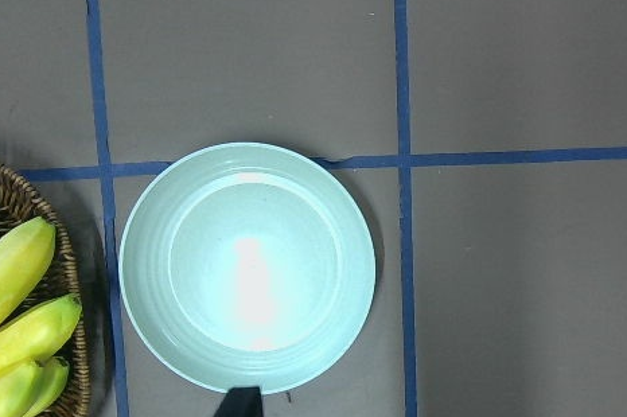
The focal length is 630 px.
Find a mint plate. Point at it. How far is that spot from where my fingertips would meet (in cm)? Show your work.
Where the fingertips would meet: at (452, 399), depth ≈ 15.9 cm
Mint plate: at (245, 268), depth ≈ 50.8 cm
Ahead = object depth - fingertip depth = 50.8 - 15.9 = 34.9 cm
Right of the fingertips ≈ -14.1 cm
Down from the fingertips ≈ -2.1 cm
Distance = √(ahead² + right² + down²) = √(34.9² + (-14.1)² + (-2.1)²) = 37.7 cm
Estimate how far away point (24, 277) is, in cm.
44.1
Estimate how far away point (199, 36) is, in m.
0.491
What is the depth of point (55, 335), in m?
0.448
